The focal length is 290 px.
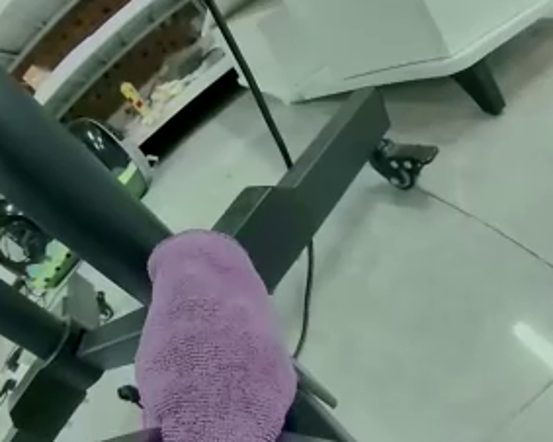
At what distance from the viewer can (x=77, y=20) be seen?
1.416 meters

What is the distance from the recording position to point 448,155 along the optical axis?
0.355 meters

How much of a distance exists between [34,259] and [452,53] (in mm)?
1294

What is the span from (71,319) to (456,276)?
37.9cm

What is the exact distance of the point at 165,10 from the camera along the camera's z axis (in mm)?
1519

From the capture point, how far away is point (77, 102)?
1569 millimetres

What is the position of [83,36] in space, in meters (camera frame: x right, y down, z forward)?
(-1.090, -1.182, 1.469)

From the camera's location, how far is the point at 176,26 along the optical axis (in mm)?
1652

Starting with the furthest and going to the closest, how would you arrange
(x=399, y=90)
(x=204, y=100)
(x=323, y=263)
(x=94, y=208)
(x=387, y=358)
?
1. (x=204, y=100)
2. (x=399, y=90)
3. (x=323, y=263)
4. (x=387, y=358)
5. (x=94, y=208)

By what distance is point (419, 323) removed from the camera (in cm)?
22.6

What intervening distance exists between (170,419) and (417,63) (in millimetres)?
459

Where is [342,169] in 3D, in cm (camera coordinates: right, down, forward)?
(6.2, -4.8, 28.1)

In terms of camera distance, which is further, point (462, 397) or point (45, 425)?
point (45, 425)

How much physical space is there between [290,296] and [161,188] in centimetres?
84.3

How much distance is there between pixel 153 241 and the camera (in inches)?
6.28

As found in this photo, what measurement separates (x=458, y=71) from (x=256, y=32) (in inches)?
22.28

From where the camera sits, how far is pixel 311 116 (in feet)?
2.271

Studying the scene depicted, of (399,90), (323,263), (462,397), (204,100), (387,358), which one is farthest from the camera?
(204,100)

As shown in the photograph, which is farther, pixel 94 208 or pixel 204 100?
pixel 204 100

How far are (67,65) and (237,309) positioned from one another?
1427 millimetres

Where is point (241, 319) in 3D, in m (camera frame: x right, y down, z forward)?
(-0.011, 0.033, 0.096)

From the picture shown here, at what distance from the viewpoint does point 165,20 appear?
160.4 cm

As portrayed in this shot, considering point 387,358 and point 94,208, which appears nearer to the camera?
point 94,208
